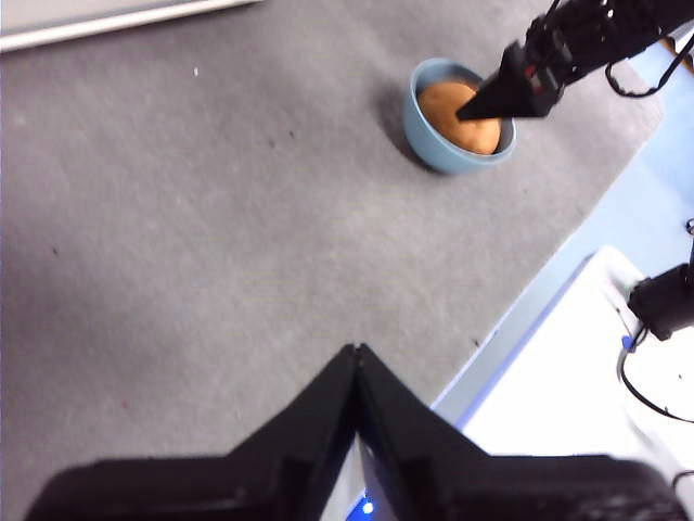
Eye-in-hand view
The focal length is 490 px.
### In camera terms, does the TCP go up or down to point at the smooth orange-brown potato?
Aiming the end effector at the smooth orange-brown potato requires, in the camera image, a move up.

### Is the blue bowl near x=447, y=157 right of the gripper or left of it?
The blue bowl is positioned to the gripper's right.

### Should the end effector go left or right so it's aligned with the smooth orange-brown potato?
To line up with the smooth orange-brown potato, the gripper must shift right.

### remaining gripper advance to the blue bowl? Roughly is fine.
Only counting the approach direction, the blue bowl is forward of the fingertip plane by 14 in.

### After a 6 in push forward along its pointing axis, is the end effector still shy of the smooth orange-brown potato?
yes

